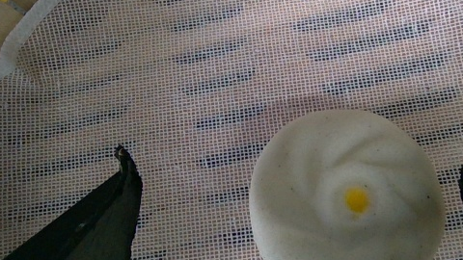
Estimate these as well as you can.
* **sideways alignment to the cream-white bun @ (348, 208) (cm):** right: 1.3
